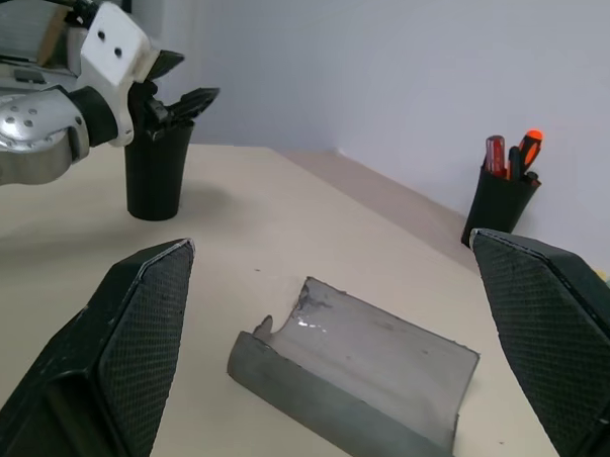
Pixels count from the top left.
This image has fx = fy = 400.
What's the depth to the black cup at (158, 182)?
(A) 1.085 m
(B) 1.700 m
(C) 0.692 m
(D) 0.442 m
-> (D) 0.442 m
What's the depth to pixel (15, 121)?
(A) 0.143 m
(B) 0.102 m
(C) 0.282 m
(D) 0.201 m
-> (C) 0.282 m
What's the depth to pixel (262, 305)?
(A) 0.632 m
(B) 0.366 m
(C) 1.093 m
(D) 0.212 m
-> (B) 0.366 m
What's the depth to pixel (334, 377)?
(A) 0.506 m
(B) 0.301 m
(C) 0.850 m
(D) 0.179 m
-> (B) 0.301 m
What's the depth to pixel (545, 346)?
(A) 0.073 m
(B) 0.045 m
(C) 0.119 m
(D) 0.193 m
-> (A) 0.073 m
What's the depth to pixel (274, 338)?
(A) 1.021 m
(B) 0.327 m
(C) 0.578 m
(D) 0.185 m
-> (B) 0.327 m
